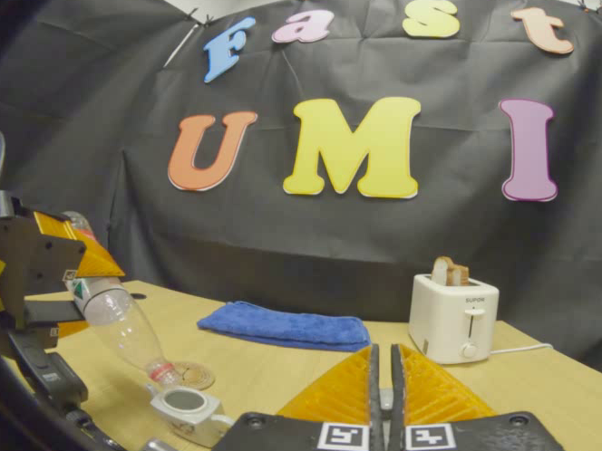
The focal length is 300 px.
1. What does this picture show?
It shows a tabletop with a toaster, a blue cloth and a clear bottle held by a gripper, in front of a black backdrop with colourful letters.
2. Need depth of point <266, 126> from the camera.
81.6cm.
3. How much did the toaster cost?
I can't tell the toaster's price from the photo.
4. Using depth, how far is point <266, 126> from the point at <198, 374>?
72.6cm.
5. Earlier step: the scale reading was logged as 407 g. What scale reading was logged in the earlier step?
407 g
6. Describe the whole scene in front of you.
A light wooden table stands before a black backdrop decorated with colourful letters spelling "Fast UMI". On the table are a blue cloth, a white toaster with bread in it, and a small pale device with a round top, while a gripper on the left holds a tilted clear bottle. Another gripper with orange fingers is at the bottom of the view.
